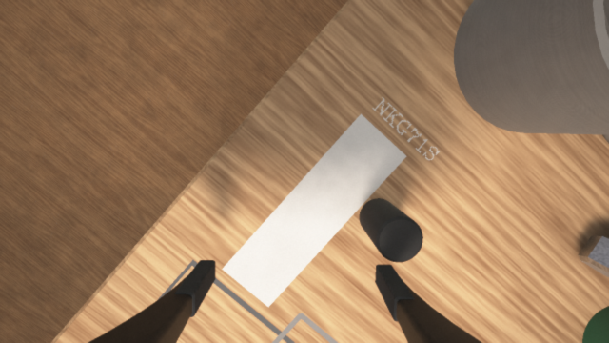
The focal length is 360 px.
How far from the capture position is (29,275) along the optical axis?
1080mm

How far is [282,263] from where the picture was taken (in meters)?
0.197

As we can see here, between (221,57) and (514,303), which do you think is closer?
(514,303)

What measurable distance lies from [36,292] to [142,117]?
2.040 feet

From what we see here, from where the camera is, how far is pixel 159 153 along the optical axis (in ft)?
3.443

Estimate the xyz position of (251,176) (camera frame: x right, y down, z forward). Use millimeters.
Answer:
(-28, 3, 190)

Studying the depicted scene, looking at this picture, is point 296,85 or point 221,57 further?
point 221,57

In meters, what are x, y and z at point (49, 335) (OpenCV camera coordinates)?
(-0.780, 0.503, 1.104)

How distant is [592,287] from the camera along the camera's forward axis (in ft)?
0.670

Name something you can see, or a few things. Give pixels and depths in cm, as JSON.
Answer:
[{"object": "cylinder", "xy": [391, 231], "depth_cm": 15.3}]

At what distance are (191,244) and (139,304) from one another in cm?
4.5

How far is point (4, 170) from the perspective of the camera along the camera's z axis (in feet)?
3.414

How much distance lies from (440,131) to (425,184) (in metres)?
0.029

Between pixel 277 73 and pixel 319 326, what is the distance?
91.3cm

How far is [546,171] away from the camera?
0.641 ft

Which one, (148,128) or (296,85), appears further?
(148,128)

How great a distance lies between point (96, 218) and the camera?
1.066 m

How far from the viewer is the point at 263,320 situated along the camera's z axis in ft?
0.657
